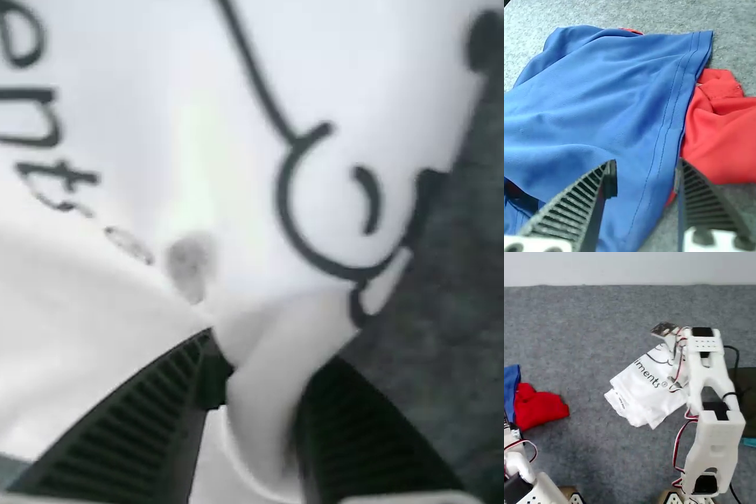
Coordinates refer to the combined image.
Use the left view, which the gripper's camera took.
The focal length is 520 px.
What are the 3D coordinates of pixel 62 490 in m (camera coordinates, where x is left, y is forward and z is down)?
(0.028, 0.081, 0.036)

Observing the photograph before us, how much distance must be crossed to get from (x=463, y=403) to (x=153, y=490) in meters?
0.10

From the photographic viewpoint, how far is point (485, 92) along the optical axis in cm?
11.2

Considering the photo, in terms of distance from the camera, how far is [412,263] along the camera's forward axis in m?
0.13

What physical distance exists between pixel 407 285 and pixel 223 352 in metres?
0.05

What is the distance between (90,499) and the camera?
0.08 m

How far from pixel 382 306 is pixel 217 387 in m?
0.05

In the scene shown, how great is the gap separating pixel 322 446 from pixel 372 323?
0.06 meters

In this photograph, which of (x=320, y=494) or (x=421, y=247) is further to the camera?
(x=421, y=247)

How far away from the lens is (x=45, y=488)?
0.08 m

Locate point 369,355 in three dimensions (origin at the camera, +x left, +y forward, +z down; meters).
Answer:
(-0.033, 0.145, 0.029)

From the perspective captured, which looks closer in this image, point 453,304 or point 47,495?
point 47,495

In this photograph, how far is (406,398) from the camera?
151mm

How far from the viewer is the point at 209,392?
114 millimetres

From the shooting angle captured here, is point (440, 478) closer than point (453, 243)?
Yes

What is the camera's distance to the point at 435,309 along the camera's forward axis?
0.450 ft

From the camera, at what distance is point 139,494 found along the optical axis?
0.268ft

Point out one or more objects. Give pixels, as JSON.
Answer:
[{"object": "white shirt", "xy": [185, 151]}]
